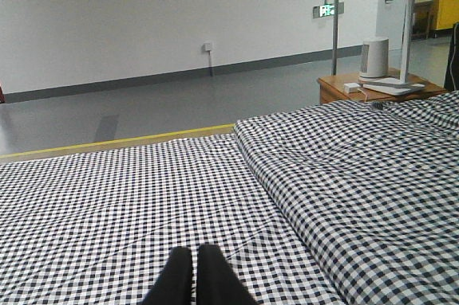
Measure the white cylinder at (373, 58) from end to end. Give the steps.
Actual size ≈ 18.0 cm
Opposite edges: (373, 77), (375, 38)
Size in pixels = sqrt((375 - 373)^2 + (77 - 38)^2) = 39 px
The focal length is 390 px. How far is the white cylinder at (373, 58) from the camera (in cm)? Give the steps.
Depth = focal length * actual size / size in pixels = 390 * 18.0 / 39 = 180.0 cm
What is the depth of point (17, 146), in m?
3.316
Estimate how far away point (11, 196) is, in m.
1.250
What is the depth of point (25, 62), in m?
4.572
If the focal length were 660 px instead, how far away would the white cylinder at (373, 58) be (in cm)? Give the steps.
Depth = focal length * actual size / size in pixels = 660 * 18.0 / 39 = 304.6 cm
